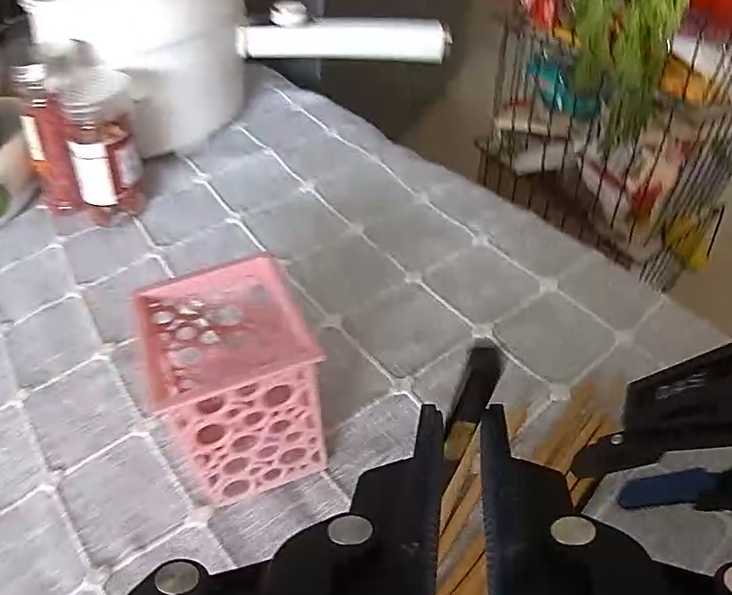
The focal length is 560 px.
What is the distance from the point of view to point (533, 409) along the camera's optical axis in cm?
32.1

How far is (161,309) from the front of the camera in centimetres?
26.2

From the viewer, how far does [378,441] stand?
309 mm

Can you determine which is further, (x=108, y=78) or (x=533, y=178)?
(x=533, y=178)

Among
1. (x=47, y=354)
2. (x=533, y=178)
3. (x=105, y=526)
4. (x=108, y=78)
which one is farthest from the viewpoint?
(x=533, y=178)

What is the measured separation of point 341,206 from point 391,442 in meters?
0.221

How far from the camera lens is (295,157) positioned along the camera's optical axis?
51.0 cm

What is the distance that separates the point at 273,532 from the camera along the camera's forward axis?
268mm

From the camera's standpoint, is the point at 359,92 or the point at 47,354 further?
the point at 359,92

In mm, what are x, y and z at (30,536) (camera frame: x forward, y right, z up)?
(254, -198, -133)

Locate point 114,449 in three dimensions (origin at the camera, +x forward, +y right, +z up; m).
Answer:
(0.299, -0.153, -0.088)

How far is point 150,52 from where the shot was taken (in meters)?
0.418

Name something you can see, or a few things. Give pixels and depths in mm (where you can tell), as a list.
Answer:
- white pot (142,41): 407 mm
- pink perforated holder (227,370)

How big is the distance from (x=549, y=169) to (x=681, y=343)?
357 mm

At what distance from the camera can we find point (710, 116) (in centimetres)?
45.6

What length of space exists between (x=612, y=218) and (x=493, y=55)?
1155mm

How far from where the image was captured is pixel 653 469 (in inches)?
11.01

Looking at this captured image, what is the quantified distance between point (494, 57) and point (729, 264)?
98.6cm
